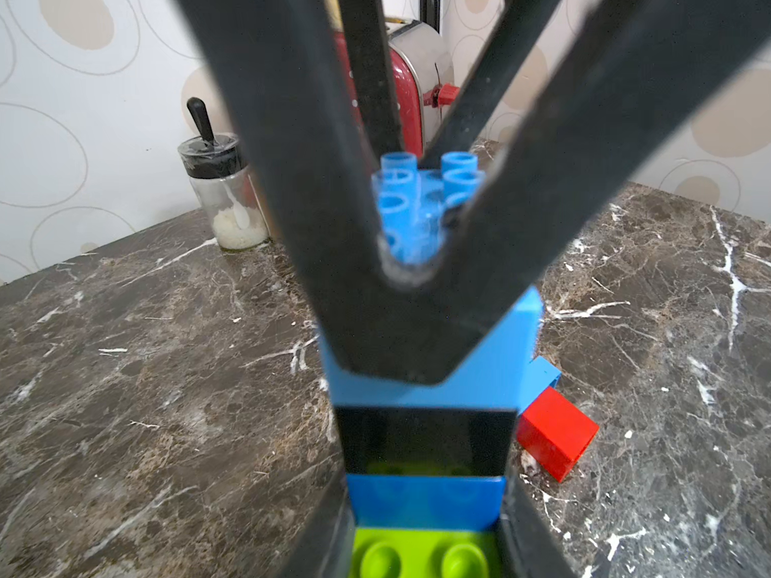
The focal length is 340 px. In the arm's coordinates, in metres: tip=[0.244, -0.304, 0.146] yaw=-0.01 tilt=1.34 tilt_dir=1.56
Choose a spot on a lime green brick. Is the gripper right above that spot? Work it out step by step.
Lime green brick: at (398, 557)
Where the gripper would land: below the picture
Gap right in the picture: about -0.005 m
Gap up in the picture: about -0.021 m, ignoring height (the point only appears above the landing spot because of the viewpoint)
Picture right, in the arm's axes = (cos(yaw), sin(yaw)) = (cos(-0.01), sin(-0.01)) = (1.000, -0.010)
Picture up, in the arm's axes = (-sin(yaw), cos(yaw)) = (0.010, 1.000)
Move = gap right * picture right + gap up * picture up = -0.005 * (1.000, -0.010) + (-0.021) * (0.010, 1.000) = (-0.005, -0.021) m
New position = tip + move = (0.244, -0.304) + (-0.005, -0.021) = (0.239, -0.325) m
Distance to move = sqrt((-0.005)^2 + (-0.021)^2) = 0.022 m
Lined up (within 0.02 m)? 0.022 >= 0.02, so no
